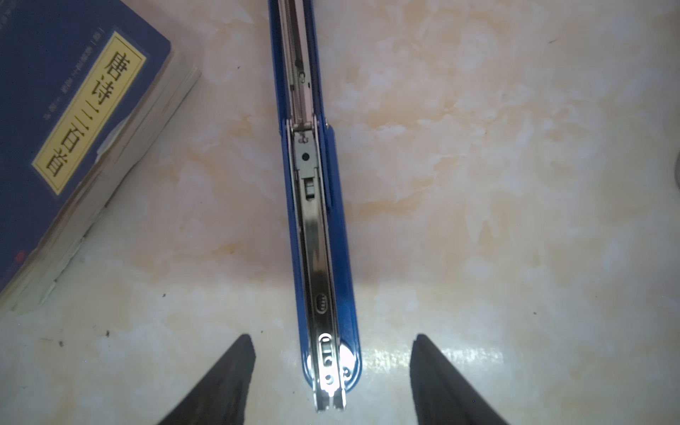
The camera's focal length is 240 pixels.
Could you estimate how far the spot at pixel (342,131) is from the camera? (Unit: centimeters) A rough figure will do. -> Roughly 15 cm.
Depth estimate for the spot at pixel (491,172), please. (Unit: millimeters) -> Roughly 143 mm.
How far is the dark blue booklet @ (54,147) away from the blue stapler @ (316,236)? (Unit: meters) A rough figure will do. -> Roughly 0.17 m.
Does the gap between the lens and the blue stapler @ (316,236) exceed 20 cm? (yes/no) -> No.
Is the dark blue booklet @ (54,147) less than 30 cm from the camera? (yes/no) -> Yes.
